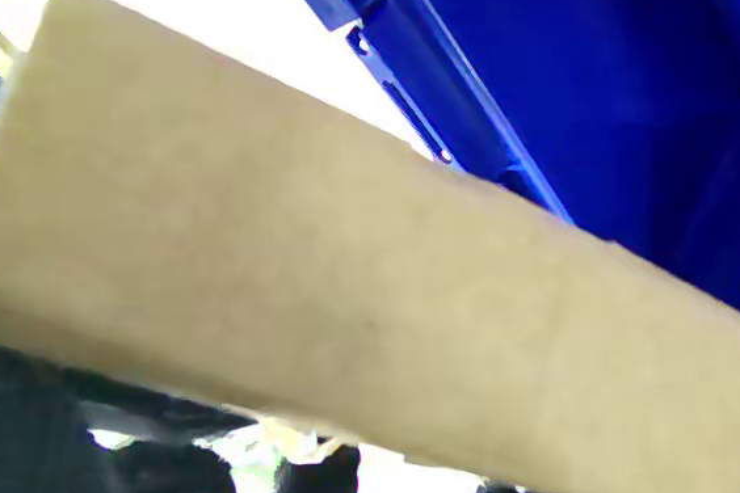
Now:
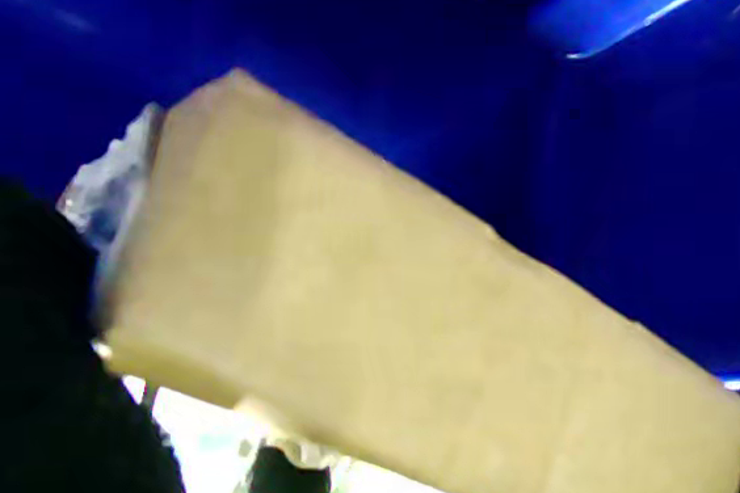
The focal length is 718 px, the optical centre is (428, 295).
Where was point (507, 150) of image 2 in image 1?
[691, 143]
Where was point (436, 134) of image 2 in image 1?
[656, 104]
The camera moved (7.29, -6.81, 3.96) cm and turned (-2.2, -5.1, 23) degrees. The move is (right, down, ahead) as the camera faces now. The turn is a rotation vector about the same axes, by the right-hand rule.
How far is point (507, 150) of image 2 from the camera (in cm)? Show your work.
Same point in image 1: (691, 143)
Lens distortion: small
Without the rotation = (691, 143) rotated by (2.2, 5.1, -23) degrees = (677, 1)
Disparity in x = 677 - 507 = 170 px
Pixels from centre = 677 - 428 = 249 px
Depth = (focal length · move right - pixels from centre · move ahead) / disparity = (718 · 7.29 - 249 · 3.96) / 170 = (5234.22 - 986.04) / 170 = 4248.18 / 170 = 25.0 cm
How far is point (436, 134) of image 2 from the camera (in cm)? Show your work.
Same point in image 1: (656, 104)
Lens distortion: small
Without the rotation = (656, 104) rotated by (2.2, 5.1, -23) degrees = (627, -21)
Disparity in x = 627 - 436 = 191 px
Pixels from centre = 627 - 428 = 199 px
Depth = (focal length · move right - pixels from centre · move ahead) / disparity = (718 · 7.29 - 199 · 3.96) / 191 = (5234.22 - 788.04) / 191 = 4446.18 / 191 = 23.3 cm
